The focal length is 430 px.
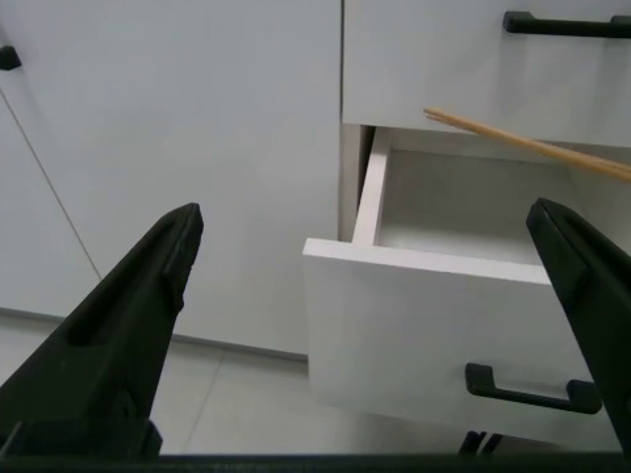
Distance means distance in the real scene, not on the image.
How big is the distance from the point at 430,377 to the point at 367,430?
0.376m

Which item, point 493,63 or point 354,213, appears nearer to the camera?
point 493,63

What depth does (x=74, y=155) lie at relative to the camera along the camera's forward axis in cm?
51.9

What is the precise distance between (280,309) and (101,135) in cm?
31.9

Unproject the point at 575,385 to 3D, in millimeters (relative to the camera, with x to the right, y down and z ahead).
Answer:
(203, 117, 317)

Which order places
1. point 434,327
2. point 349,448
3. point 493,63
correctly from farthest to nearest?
point 349,448
point 493,63
point 434,327

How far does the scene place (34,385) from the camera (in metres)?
0.071

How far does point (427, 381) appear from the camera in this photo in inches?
13.92

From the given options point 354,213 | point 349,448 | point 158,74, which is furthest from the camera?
point 349,448

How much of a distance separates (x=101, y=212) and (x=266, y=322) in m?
0.273

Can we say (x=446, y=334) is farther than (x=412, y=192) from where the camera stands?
No

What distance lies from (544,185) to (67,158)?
2.134 feet

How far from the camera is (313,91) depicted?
0.410 metres

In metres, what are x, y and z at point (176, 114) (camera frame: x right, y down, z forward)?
(-0.145, -0.127, 0.457)

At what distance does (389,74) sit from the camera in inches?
15.24

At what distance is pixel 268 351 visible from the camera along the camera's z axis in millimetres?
751

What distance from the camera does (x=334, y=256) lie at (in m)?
0.279

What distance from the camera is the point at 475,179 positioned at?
63.4 cm

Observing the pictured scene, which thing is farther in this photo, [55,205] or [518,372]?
[55,205]

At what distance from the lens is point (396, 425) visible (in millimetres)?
683

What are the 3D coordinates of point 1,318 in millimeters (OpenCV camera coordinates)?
(-623, 164, 872)

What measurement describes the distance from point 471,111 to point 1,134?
534mm

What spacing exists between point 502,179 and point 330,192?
12.25 inches
